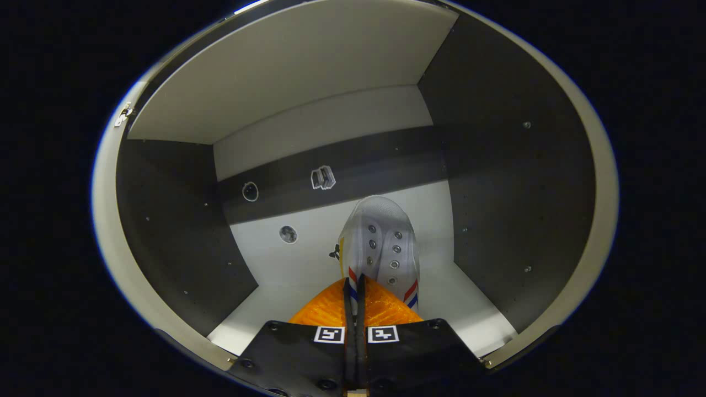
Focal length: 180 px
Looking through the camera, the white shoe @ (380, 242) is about 14.6 centimeters away.
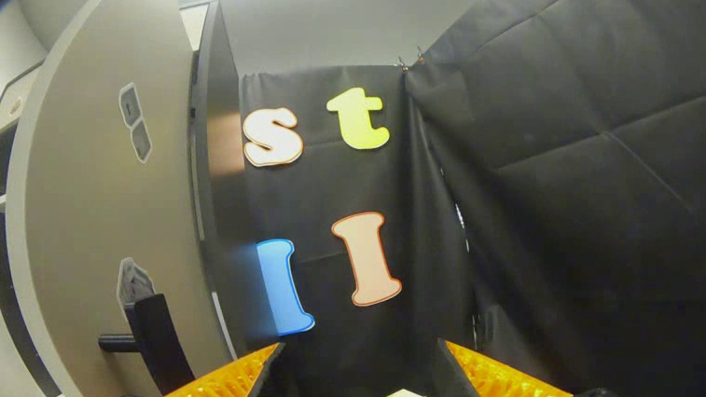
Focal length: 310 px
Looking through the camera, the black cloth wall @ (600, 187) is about 43.5 centimeters away.
